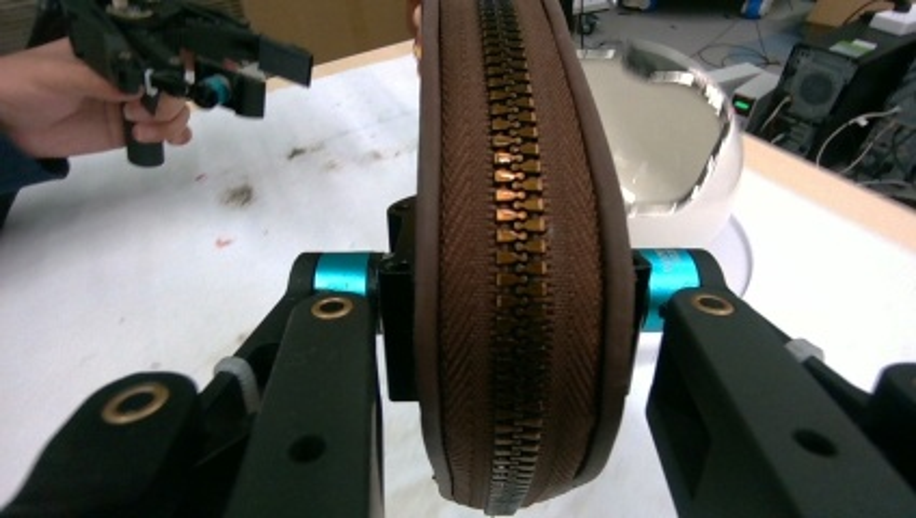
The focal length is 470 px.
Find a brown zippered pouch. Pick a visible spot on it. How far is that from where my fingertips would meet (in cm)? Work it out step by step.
Where the fingertips would meet: pixel (494, 285), depth ≈ 11.2 cm
Brown zippered pouch: pixel (526, 281), depth ≈ 6.9 cm
Forward = object depth - fingertip depth = 6.9 - 11.2 = -4.3 cm
Right of the fingertips ≈ 0.1 cm
Down from the fingertips ≈ -0.3 cm
Distance = √(forward² + right² + down²) = √((-4.3)² + 0.1² + (-0.3)²) = 4.3 cm
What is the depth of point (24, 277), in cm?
31.4
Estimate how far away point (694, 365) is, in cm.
6.6
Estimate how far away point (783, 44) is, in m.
2.04
